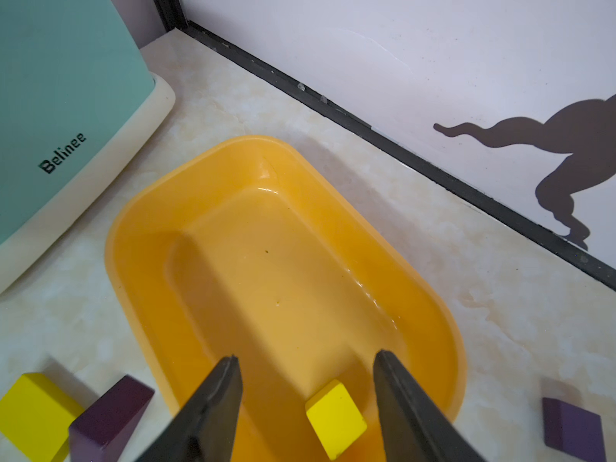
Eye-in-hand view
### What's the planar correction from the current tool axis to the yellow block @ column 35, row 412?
Left 19.4 centimeters, then down 10.9 centimeters.

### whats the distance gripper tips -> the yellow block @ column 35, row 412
Approx. 22.7 centimeters.

